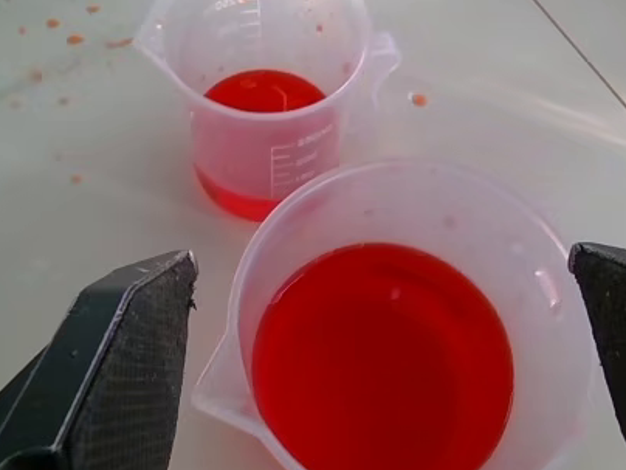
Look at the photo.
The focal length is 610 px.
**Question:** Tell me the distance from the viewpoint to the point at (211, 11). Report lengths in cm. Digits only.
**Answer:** 24

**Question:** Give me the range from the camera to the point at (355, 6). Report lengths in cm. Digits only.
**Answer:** 24

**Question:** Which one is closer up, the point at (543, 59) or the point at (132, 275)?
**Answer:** point at (132, 275)

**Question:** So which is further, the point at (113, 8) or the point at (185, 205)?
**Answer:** point at (113, 8)

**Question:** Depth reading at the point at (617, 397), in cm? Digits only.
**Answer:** 9

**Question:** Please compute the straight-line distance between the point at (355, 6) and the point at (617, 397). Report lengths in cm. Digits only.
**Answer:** 19

